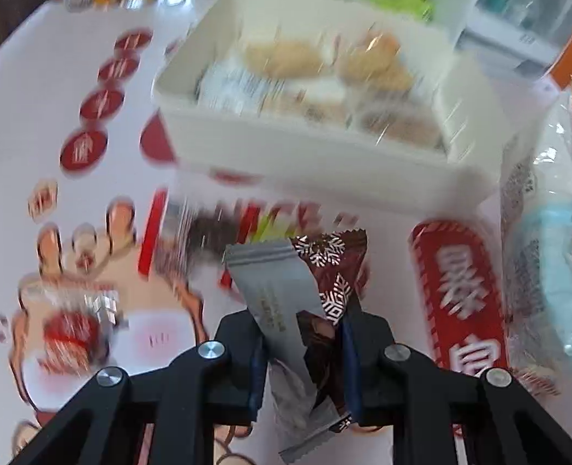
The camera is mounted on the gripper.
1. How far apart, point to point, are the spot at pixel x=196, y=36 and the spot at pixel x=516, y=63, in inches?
Approximately 21.5 in.
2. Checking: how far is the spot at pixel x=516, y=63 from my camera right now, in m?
Estimated at 0.444 m.
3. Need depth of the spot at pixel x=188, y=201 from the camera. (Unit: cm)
The depth is 27.9 cm.
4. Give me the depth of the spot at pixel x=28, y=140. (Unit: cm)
28.6 cm or so.
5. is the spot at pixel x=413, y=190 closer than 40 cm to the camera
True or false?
True
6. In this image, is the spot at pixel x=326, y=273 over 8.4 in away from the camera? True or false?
False
